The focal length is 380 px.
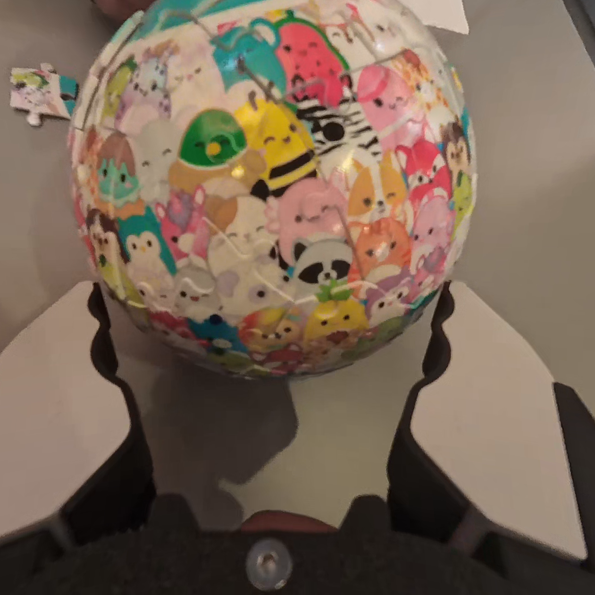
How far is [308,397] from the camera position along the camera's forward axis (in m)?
0.194

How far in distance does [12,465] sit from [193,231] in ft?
0.177

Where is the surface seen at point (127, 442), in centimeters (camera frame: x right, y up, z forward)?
(-3.1, -2.6, 6.6)

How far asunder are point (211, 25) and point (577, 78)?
385mm

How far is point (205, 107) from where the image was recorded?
0.077 meters

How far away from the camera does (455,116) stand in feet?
0.312

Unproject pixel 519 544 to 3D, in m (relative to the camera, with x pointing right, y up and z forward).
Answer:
(0.032, -0.036, 0.058)

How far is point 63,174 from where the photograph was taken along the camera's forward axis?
18.4 centimetres

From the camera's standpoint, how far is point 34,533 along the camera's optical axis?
0.174ft

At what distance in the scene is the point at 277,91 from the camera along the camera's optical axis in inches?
3.02

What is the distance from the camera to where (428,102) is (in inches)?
3.49

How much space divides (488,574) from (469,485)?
0.051 ft

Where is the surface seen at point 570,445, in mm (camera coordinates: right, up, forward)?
(49, -27, 72)

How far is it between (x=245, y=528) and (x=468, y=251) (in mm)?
206

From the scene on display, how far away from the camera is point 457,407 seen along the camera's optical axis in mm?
78

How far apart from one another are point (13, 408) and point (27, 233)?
0.134 m

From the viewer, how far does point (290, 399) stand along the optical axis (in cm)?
19.1
